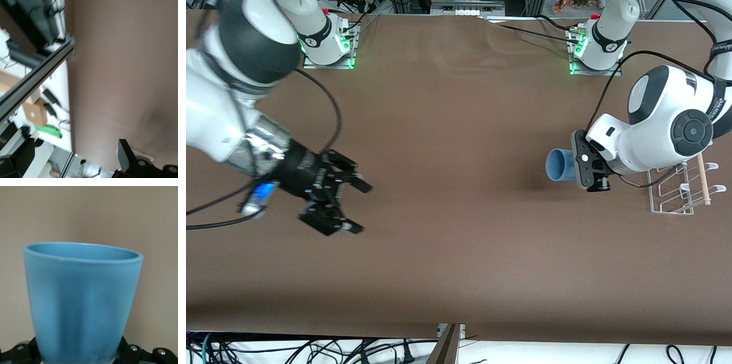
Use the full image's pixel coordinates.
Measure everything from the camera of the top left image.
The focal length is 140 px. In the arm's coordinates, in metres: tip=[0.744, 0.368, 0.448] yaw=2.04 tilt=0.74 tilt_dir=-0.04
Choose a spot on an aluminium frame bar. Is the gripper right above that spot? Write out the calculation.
Aluminium frame bar: pixel (23, 100)
Where the gripper would land: (137, 22)
Error right in the image ≈ -0.186 m
Error up in the image ≈ -0.088 m
Image right, in the arm's axes = (cos(yaw), sin(yaw)) = (cos(2.04), sin(2.04)) = (-0.452, 0.892)
Image up, in the arm's axes = (-sin(yaw), cos(yaw)) = (-0.892, -0.452)
Move = error right * image right + error up * image up = -0.186 * (-0.452, 0.892) + (-0.088) * (-0.892, -0.452) = (0.163, -0.126) m
Goal = tip + move = (0.744, 0.368) + (0.163, -0.126) = (0.907, 0.242) m
Length of the move = sqrt(0.163^2 + (-0.126)^2) = 0.206 m
Lined up (within 0.02 m)? 0.206 >= 0.02, so no
